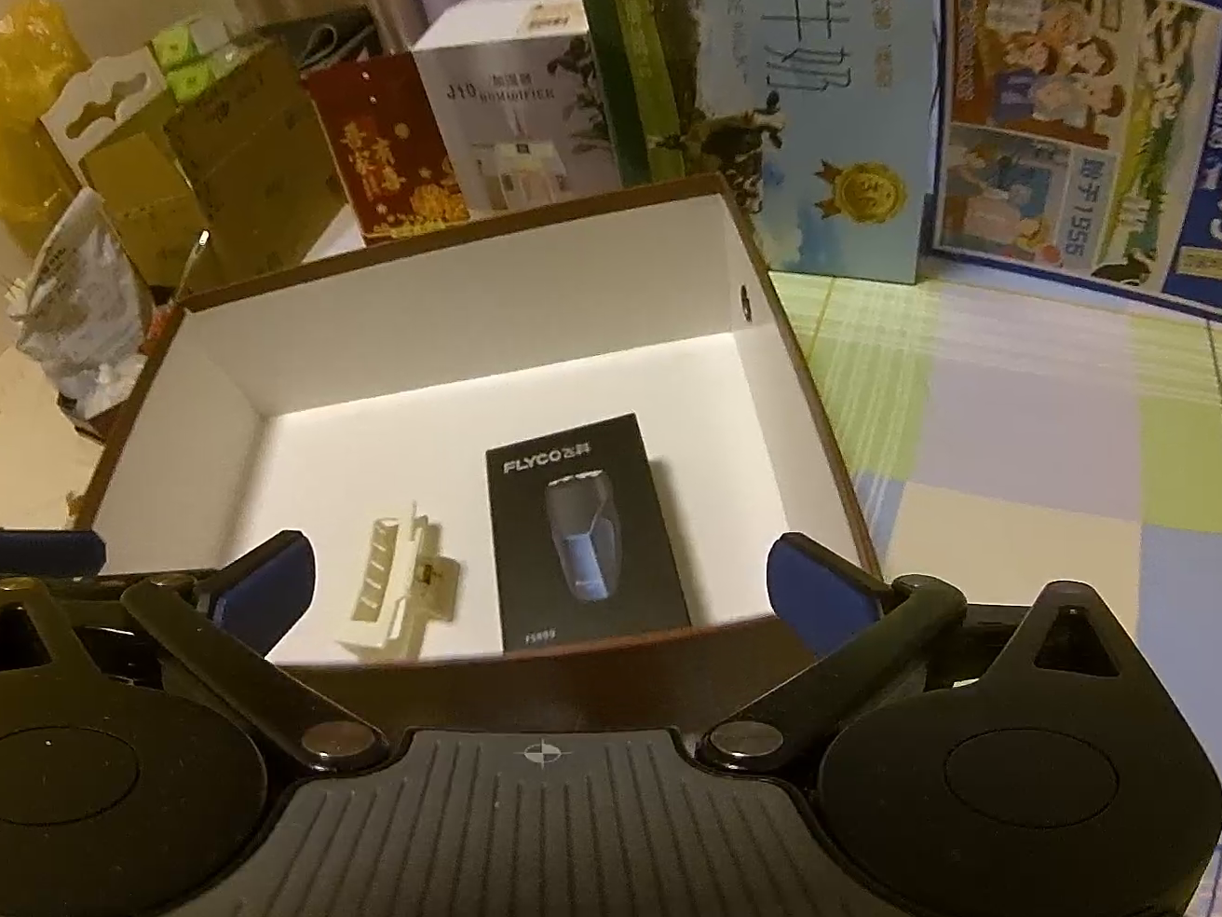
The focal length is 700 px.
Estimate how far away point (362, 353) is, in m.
0.436
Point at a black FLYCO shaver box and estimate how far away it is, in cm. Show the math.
Pixel: (587, 565)
Opposite edges: (494, 545), (663, 519)
Apparent size = sqrt((663 - 494)^2 + (545 - 519)^2) = 171 px
Actual size ≈ 7.7 cm
Distance from the camera = focal length * actual size / apparent size = 700 * 7.7 / 171 = 31.5 cm
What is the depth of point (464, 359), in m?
0.439
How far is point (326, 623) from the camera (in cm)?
34.7
